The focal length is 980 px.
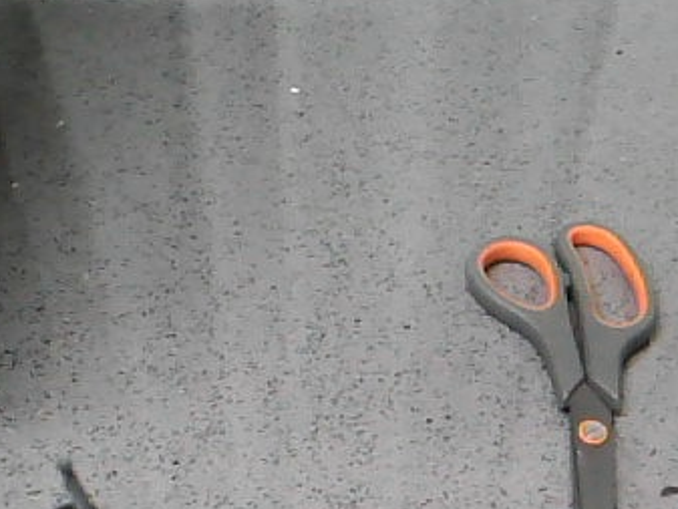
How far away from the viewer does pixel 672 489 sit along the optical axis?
1.099 ft

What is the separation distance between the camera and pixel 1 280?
1.341 feet

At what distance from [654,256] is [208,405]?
0.204m

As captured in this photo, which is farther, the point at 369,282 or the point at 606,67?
the point at 606,67

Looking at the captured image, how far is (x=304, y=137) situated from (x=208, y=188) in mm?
59

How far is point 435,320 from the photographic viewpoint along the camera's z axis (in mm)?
396

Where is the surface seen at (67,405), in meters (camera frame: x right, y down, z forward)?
(-0.098, 0.055, 0.362)

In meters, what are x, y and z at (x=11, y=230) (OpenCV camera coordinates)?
(-0.139, -0.010, 0.432)

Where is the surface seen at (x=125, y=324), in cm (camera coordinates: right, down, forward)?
(-8.3, 2.8, 39.2)

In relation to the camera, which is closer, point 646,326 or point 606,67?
point 646,326

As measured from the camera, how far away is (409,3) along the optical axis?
1.935ft

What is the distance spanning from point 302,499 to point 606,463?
106 mm

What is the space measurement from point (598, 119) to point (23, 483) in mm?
327

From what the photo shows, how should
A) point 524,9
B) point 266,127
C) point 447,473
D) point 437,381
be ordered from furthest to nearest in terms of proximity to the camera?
point 524,9
point 266,127
point 437,381
point 447,473

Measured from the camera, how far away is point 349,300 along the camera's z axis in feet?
1.323

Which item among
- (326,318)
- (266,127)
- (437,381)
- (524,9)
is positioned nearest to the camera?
(437,381)

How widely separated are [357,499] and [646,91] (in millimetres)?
303

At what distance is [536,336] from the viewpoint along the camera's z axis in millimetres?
380

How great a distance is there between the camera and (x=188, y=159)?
472 mm

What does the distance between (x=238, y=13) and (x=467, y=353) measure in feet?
0.927

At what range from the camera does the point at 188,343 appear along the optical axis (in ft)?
1.264

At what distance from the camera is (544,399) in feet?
1.198
